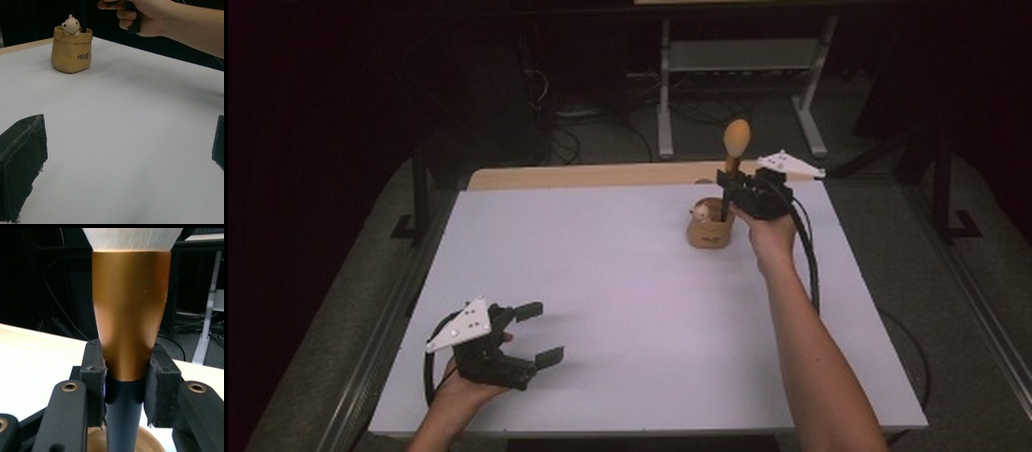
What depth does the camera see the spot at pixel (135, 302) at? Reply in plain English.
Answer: The camera sees the spot at pixel (135, 302) at a depth of 0.07 meters.
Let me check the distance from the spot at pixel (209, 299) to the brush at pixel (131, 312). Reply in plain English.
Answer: As the crow flies, the spot at pixel (209, 299) to the brush at pixel (131, 312) is 1.44 meters.
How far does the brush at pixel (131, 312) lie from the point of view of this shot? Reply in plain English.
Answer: The camera depth at the brush at pixel (131, 312) is 0.07 meters.
